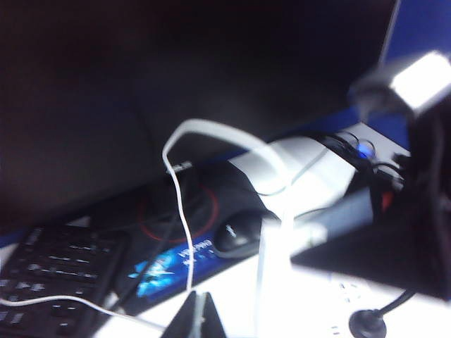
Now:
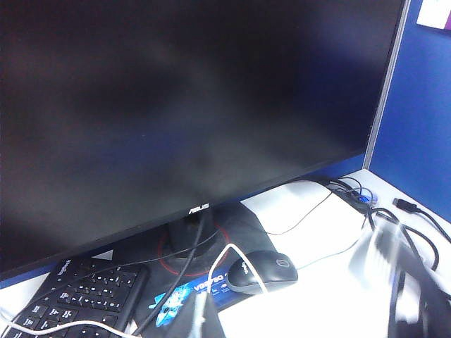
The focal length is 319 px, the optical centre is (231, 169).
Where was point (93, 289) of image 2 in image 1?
[67, 259]
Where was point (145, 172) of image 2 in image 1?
[111, 127]
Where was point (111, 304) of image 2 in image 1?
[87, 275]
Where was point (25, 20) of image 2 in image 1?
out of view
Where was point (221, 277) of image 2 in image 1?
[208, 242]
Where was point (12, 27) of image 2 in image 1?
out of view
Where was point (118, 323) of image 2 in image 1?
[95, 295]
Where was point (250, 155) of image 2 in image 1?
[237, 106]
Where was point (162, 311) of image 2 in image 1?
[144, 280]
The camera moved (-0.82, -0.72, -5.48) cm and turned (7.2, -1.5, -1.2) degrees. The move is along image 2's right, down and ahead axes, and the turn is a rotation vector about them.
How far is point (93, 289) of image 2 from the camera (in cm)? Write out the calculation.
Match in image 1: (67, 259)
Lens distortion: small
Without the rotation = (67, 259) rotated by (-7.2, 1.5, 1.2) degrees = (68, 299)
Disparity in x = 68 − 93 = -25 px
Pixels from centre = 68 − 231 = -163 px
Depth = (focal length × move right − pixels from centre × move ahead) ÷ disparity = (319 × (-0.82) − (-163) × (-5.48)) ÷ (-25) = (-261.58 − 893.24) ÷ (-25) = -1154.82 ÷ (-25) = 46.2 cm
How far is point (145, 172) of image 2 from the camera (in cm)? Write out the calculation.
Match in image 1: (111, 127)
Lens distortion: small
Without the rotation = (111, 127) rotated by (-7.2, 1.5, 1.2) degrees = (122, 165)
Disparity in x = 122 − 145 = -23 px
Pixels from centre = 122 − 231 = -109 px
Depth = (focal length × move right − pixels from centre × move ahead) ÷ disparity = (319 × (-0.82) − (-109) × (-5.48)) ÷ (-23) = (-261.58 − 597.32) ÷ (-23) = -858.9 ÷ (-23) = 37.3 cm
